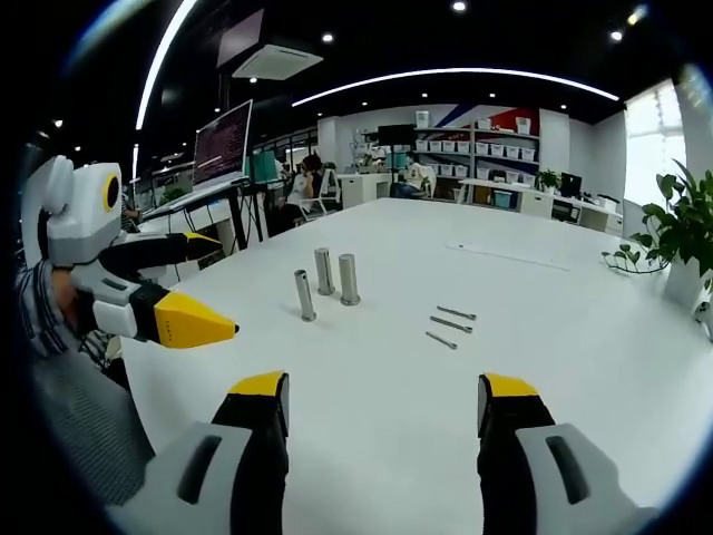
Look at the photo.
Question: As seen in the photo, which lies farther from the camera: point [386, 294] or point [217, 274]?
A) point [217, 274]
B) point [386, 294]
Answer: A)

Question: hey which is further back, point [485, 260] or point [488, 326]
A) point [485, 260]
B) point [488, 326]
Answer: A)

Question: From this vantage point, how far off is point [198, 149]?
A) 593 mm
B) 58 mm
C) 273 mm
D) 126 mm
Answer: A)

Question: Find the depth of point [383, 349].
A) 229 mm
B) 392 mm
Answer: A)

